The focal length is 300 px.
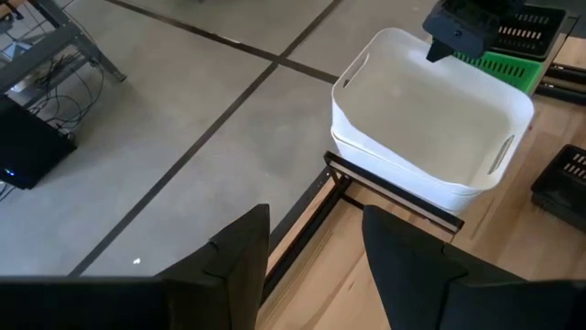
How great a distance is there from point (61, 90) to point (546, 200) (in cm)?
361.5

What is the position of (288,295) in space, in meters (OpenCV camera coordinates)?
(-0.011, 0.225, 0.522)

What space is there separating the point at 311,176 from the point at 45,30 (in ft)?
9.495

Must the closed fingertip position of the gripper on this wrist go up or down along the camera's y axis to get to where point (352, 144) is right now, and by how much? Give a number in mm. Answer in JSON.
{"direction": "up", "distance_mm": 49}

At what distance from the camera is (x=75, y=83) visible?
2.842 m

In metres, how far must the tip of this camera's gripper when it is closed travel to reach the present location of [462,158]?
0.326

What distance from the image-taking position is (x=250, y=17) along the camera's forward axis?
2.785m

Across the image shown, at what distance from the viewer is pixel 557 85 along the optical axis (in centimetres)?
58.7

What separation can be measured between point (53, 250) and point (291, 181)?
63.91 inches

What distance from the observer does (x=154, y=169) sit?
2.054 meters

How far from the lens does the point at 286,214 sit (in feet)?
5.296

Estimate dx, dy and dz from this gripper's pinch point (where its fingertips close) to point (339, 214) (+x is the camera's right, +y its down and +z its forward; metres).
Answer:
(0.076, 0.071, 0.468)

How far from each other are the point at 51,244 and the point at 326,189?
218.7 cm

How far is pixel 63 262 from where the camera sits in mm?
1826

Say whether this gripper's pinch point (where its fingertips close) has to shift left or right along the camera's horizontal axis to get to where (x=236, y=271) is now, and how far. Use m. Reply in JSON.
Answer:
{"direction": "left", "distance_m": 0.022}

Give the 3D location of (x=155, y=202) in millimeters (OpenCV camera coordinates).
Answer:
(-898, 220, 1895)

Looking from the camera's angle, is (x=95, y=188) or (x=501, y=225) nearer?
(x=501, y=225)

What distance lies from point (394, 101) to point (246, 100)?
190.3cm

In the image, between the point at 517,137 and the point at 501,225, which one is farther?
the point at 501,225

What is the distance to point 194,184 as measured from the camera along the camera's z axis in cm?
188.9

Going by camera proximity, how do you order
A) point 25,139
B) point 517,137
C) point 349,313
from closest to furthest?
1. point 517,137
2. point 349,313
3. point 25,139

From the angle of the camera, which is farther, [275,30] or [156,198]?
[275,30]

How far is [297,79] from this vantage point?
2171mm

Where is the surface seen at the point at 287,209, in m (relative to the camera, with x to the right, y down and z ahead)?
(-0.044, 0.228, 1.631)

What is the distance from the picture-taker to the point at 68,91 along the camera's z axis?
2.798 metres

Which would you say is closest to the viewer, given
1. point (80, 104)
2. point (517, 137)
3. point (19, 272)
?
point (517, 137)

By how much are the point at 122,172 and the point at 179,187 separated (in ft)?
1.819
